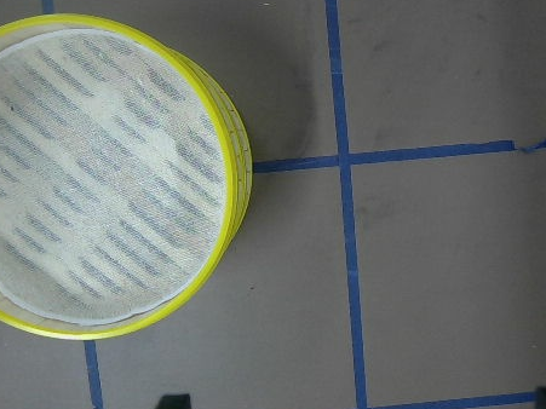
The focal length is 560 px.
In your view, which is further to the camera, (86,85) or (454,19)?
(454,19)

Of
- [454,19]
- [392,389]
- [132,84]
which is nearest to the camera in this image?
[132,84]

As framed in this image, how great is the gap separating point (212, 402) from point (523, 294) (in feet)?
1.00

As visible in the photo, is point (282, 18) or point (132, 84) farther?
point (282, 18)

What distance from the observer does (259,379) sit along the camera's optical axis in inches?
20.80

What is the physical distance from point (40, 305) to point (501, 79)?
1.361ft

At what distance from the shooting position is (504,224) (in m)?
0.50

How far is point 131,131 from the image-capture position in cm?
41.9

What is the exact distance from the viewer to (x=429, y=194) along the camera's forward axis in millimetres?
498

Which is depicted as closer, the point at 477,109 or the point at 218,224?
the point at 218,224

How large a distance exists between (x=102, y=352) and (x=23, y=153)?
0.20 meters

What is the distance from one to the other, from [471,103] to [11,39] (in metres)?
0.36

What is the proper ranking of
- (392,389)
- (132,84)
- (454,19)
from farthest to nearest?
(392,389)
(454,19)
(132,84)

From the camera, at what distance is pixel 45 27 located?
386mm

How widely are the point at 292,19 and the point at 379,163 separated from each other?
0.15 metres

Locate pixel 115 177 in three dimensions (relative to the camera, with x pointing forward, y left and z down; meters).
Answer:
(0.426, 0.116, -0.020)

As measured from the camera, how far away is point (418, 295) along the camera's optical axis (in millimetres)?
511

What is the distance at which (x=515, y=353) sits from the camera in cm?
51.4

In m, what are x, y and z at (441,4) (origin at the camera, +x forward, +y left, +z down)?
(0.476, -0.146, -0.174)

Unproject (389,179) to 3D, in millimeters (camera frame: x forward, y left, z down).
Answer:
(498, -104, -22)

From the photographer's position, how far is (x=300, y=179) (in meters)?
0.50

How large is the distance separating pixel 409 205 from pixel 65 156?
0.29 m

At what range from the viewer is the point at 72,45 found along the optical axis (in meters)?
0.41
